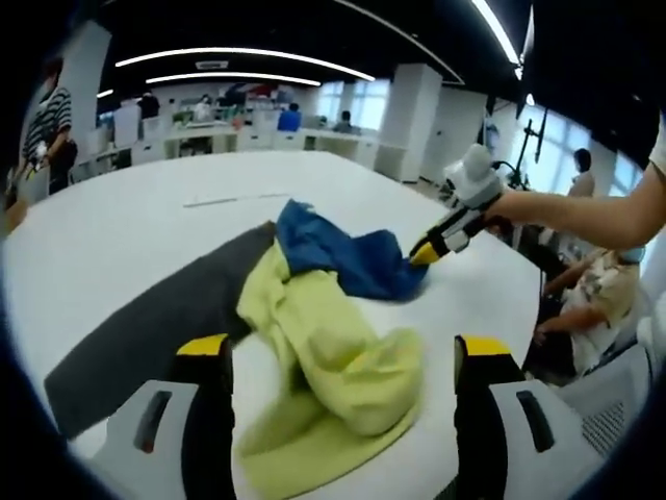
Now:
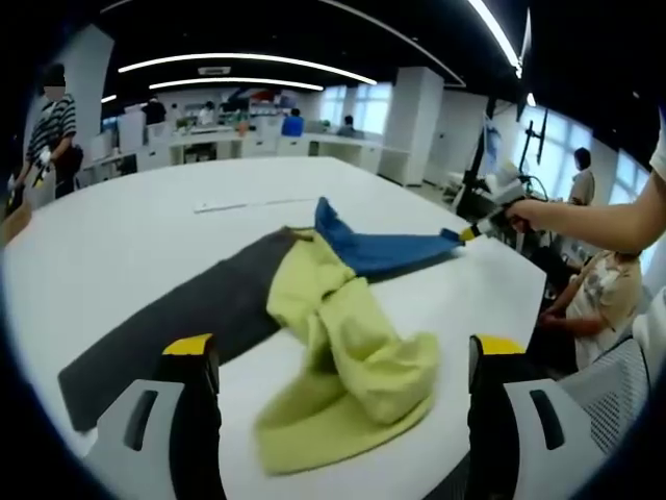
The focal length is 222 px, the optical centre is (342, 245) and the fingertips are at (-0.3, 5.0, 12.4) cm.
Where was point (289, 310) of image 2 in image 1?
[259, 312]
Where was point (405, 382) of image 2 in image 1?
[389, 391]
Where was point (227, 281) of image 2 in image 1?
[202, 279]
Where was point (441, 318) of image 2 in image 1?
[430, 319]
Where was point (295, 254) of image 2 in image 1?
[271, 251]
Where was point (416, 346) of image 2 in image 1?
[396, 347]
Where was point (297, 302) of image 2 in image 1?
[267, 303]
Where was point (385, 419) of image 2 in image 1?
[373, 431]
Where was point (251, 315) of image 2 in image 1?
[222, 317]
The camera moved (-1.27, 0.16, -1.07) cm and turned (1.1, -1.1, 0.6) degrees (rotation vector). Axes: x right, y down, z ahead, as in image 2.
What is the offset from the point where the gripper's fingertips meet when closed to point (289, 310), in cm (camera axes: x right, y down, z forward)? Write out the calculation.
Same point in image 1: (259, 312)
Lens distortion: too large to triangulate
Depth by eye ≈ 22.7 cm
Right of the camera ≈ -5.7 cm
Down from the camera ≈ 7.1 cm
Offset = (right, down, depth) − fingertips = (-5.7, 7.1, 22.7) − (-0.3, 5.0, 12.4) = (-5.4, 2.1, 10.3) cm
Between the fingers? no
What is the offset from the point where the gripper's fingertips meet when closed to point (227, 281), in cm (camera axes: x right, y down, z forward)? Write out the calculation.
Same point in image 1: (202, 279)
Lens distortion: too large to triangulate
Depth by eye ≈ 25.2 cm
Right of the camera ≈ -14.6 cm
Down from the camera ≈ 4.6 cm
Offset = (right, down, depth) − fingertips = (-14.6, 4.6, 25.2) − (-0.3, 5.0, 12.4) = (-14.3, -0.4, 12.8) cm
Between the fingers? no
